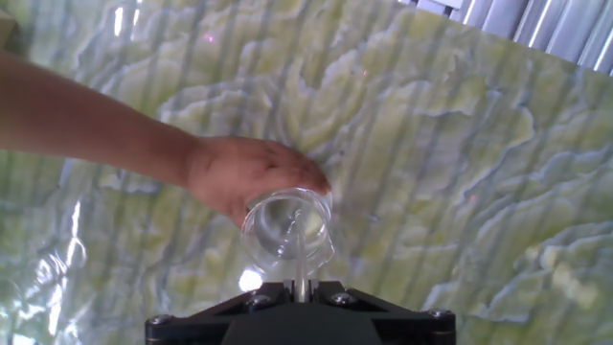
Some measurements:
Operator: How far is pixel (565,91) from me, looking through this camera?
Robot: 51.1 centimeters.
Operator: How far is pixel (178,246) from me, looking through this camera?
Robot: 59.5 centimeters.
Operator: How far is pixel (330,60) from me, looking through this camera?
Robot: 52.7 centimeters.
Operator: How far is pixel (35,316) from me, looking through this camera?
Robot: 63.8 centimeters.
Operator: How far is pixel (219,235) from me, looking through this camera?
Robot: 58.6 centimeters.
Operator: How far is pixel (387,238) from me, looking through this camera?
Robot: 56.7 centimeters.
